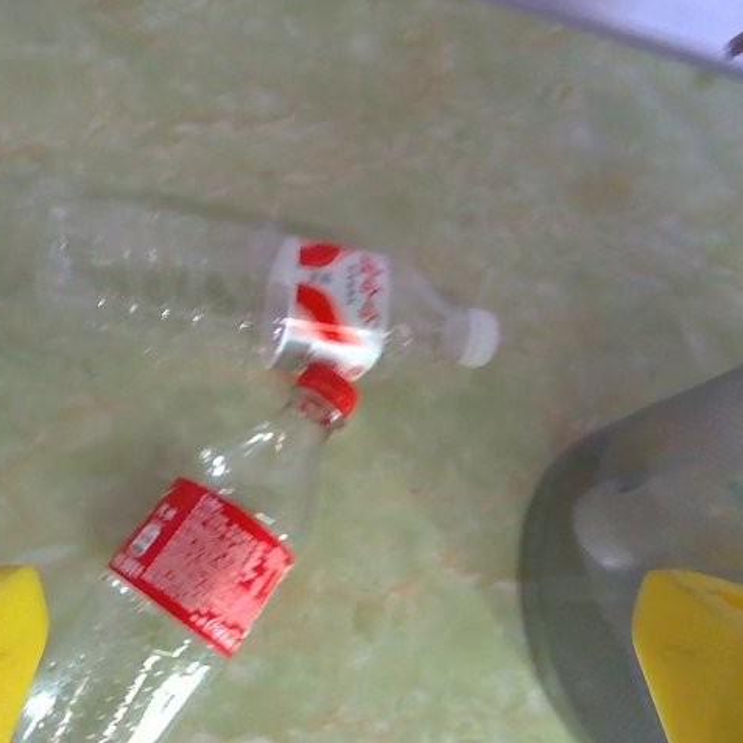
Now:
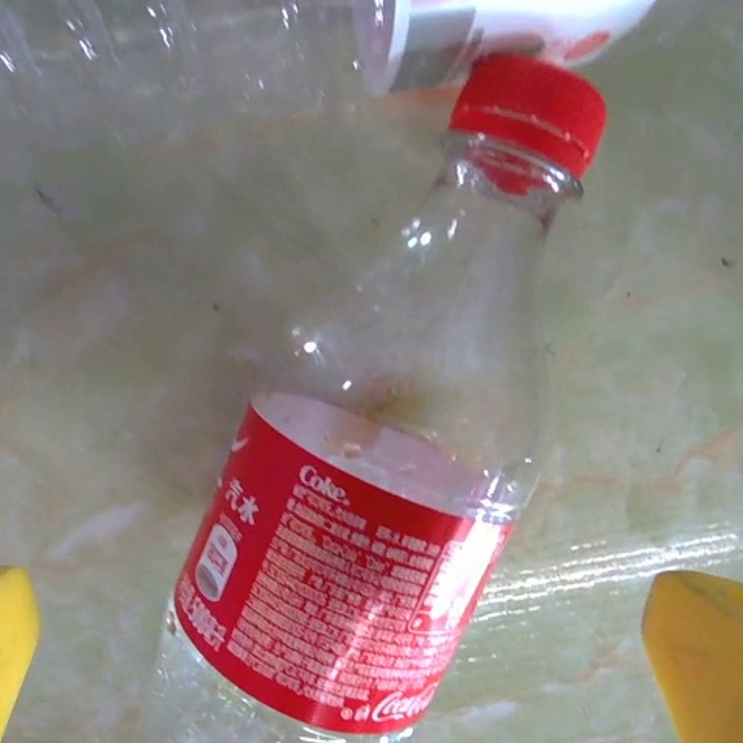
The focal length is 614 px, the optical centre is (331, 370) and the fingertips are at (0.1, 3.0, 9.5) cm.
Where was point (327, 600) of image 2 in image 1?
[201, 554]
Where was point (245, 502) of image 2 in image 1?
[169, 510]
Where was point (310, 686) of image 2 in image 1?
[180, 597]
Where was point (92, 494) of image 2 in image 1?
[45, 533]
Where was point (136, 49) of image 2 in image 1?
[158, 317]
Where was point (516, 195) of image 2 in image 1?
[317, 417]
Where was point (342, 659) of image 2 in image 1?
[199, 586]
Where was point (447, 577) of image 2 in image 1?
[257, 561]
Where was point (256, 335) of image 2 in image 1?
[173, 465]
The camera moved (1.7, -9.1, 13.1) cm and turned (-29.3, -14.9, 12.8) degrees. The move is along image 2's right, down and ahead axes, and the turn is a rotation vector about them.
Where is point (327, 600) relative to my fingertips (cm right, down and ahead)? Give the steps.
Match in image 1: (201, 554)
Lens distortion: small
Corrected for the turn = (201, 554) rotated by (29.3, 14.9, -12.8) degrees = (373, 238)
Disparity in y = 238 − 600 = -362 px
Pixels from centre = 238 − 370 = -132 px
Depth = (focal length × move down − pixels from centre × move ahead) ÷ disparity = (614 × (-9.1) − (-132) × 13.1) ÷ (-362) = (-5587.4 − (-1729.2)) ÷ (-362) = -3858.2 ÷ (-362) = 10.7 cm
Right of the camera = (x − centre x) × depth ÷ focal length = (327 − 331) × 10.7 ÷ 614 = -0.1 cm
Down from the camera = (y − centre y) × depth ÷ focal length = (600 − 370) × 10.7 ÷ 614 = 4.0 cm
From the fingertips = (right, down, depth) − fingertips = (-0.1, 4.0, 10.7) − (0.1, 3.0, 9.5) = (-0.2, 1.0, 1.2) cm
If I closed now, would that point be between the fingertips? maybe
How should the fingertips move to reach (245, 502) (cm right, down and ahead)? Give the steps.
Match in image 1: (169, 510)
Lens distortion: small
Corrected for the turn = (169, 510) rotated by (29.3, 14.9, -12.8) degrees = (332, 204)
Disparity in y = 204 − 502 = -298 px
Pixels from centre = 204 − 370 = -166 px
Depth = (focal length × move down − pixels from centre × move ahead) ÷ disparity = (614 × (-9.1) − (-166) × 13.1) ÷ (-298) = (-5587.4 − (-2174.6)) ÷ (-298) = -3412.8 ÷ (-298) = 11.5 cm
Right of the camera = (x − centre x) × depth ÷ focal length = (245 − 331) × 11.5 ÷ 614 = -1.6 cm
Down from the camera = (y − centre y) × depth ÷ focal length = (502 − 370) × 11.5 ÷ 614 = 2.5 cm
From the fingertips = (right, down, depth) − fingertips = (-1.6, 2.5, 11.5) − (0.1, 3.0, 9.5) = (-1.7, -0.5, 2.0) cm
If I closed now, would that point be between the fingertips? no
